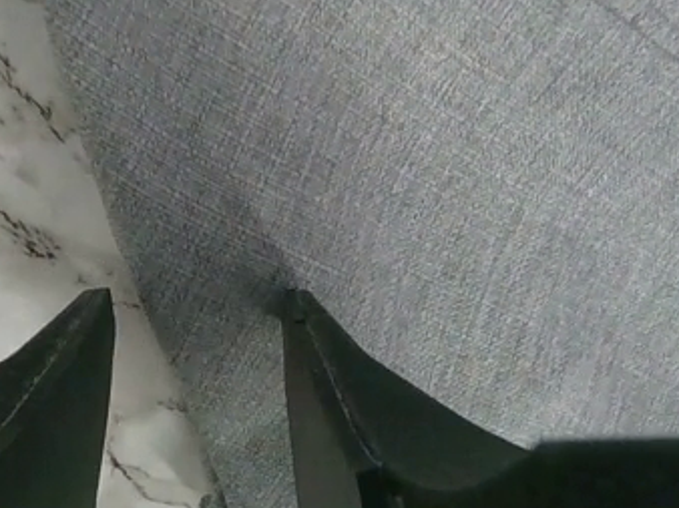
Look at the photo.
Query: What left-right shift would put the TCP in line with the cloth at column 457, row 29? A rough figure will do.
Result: 52 mm to the right
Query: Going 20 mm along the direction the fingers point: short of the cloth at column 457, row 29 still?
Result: yep
